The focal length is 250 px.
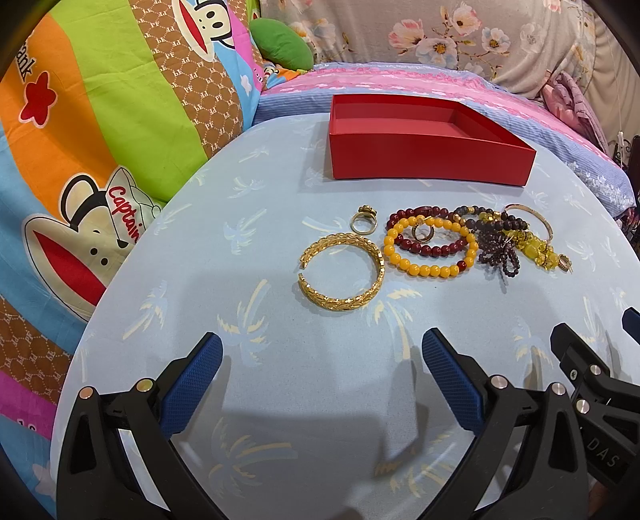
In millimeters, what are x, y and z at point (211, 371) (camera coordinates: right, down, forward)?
(-51, 52, 98)

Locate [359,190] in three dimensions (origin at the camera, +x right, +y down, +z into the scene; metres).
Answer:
(0.038, -0.066, 0.226)

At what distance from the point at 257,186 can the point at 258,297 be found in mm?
143

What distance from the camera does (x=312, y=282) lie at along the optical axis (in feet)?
0.529

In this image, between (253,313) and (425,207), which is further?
(425,207)

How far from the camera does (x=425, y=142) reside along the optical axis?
0.651 ft

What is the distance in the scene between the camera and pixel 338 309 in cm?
14.5

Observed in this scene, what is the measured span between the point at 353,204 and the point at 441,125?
1.003ft

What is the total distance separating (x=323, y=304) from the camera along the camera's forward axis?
5.77 inches

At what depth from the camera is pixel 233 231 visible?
205 mm

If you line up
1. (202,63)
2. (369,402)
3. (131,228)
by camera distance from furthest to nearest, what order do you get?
(202,63) → (131,228) → (369,402)

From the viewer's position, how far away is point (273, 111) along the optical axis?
0.504m

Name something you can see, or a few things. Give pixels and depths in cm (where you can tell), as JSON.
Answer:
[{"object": "dark red bead bracelet", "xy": [420, 212]}, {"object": "table", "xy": [280, 400], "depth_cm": 11.1}]

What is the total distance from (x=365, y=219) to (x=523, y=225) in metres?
0.138

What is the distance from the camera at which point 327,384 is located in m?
0.116

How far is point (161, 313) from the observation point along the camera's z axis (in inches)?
5.99

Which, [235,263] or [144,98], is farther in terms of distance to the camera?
[144,98]

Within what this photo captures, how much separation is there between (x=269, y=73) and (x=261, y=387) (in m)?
0.815
